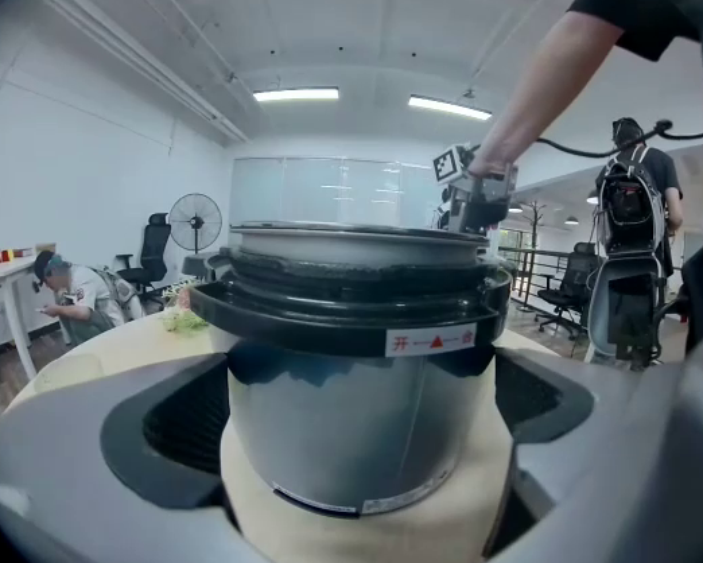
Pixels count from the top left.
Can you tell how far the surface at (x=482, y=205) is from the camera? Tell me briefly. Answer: The depth of the surface at (x=482, y=205) is 0.322 meters.
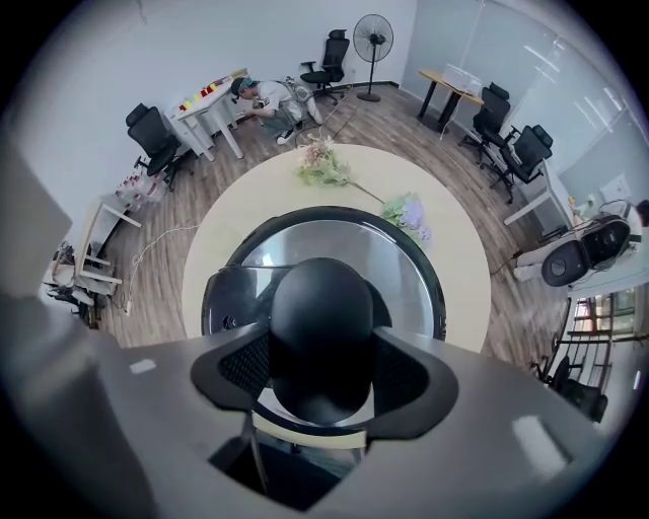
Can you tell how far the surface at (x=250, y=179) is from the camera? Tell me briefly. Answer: The depth of the surface at (x=250, y=179) is 0.500 meters.
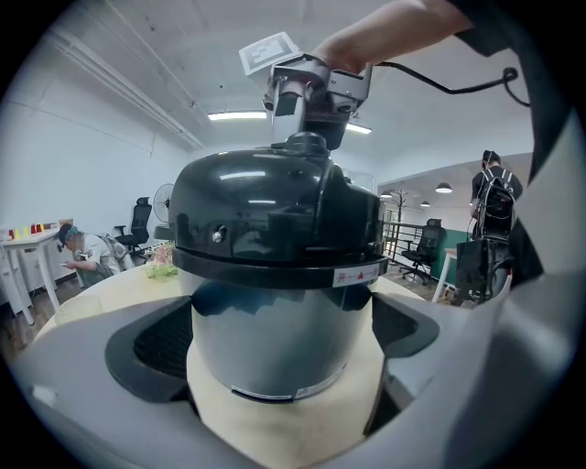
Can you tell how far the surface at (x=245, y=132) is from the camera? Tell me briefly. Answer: The depth of the surface at (x=245, y=132) is 3.368 meters.
